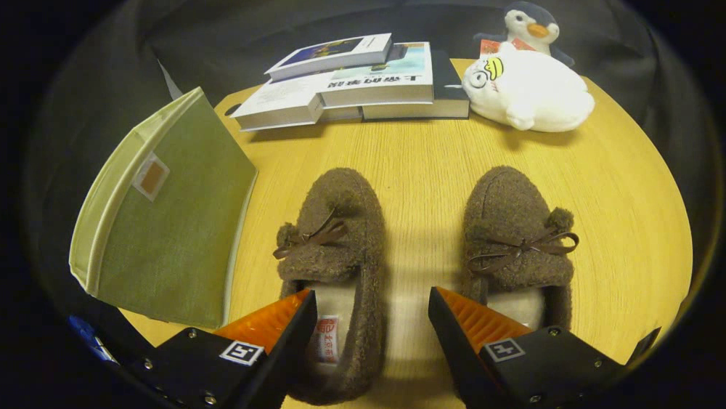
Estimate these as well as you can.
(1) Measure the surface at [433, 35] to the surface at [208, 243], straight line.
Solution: They're about 729 millimetres apart.
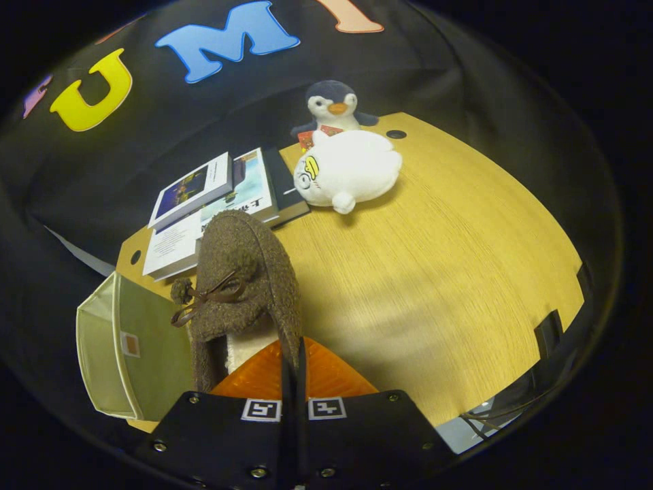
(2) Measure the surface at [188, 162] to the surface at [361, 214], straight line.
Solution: They're about 596 millimetres apart.
